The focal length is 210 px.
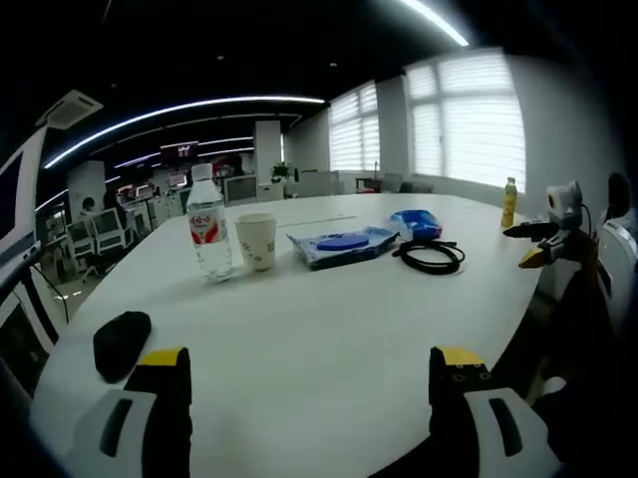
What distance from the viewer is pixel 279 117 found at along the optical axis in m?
5.363

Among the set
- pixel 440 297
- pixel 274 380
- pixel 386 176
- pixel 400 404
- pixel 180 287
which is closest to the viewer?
pixel 400 404

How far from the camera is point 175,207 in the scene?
7.259ft

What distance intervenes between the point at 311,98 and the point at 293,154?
2.640 meters

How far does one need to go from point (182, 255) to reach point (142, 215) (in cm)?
362.7

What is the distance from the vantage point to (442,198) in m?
1.300

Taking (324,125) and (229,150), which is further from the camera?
(229,150)

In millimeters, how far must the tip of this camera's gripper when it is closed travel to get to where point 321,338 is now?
78

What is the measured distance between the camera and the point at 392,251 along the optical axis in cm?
39.8

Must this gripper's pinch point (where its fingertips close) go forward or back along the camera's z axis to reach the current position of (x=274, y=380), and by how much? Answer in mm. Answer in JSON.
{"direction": "forward", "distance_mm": 22}

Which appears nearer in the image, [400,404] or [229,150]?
[400,404]

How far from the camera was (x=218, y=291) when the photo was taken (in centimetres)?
27.7

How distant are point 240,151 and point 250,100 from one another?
2.651 m

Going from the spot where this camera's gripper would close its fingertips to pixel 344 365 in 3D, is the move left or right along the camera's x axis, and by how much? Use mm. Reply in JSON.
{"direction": "right", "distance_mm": 28}

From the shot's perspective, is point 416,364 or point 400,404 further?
point 416,364

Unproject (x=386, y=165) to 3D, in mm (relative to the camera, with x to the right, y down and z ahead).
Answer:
(1193, -1445, 3135)

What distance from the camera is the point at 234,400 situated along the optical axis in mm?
124

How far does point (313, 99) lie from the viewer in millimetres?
3858

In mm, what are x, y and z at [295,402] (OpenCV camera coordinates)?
(-14, 110, 127)

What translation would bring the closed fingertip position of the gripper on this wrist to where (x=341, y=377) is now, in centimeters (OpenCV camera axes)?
(2.5, 5.0, 2.4)

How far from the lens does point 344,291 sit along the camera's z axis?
0.891ft

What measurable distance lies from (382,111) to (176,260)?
12.243 ft

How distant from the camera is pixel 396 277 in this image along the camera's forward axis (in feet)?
0.982

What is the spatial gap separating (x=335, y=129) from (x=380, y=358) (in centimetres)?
519.6

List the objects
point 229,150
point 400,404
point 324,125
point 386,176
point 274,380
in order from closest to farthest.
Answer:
point 400,404, point 274,380, point 386,176, point 324,125, point 229,150

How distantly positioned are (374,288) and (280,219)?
0.475m

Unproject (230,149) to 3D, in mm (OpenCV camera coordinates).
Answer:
(-2559, -3180, 5584)
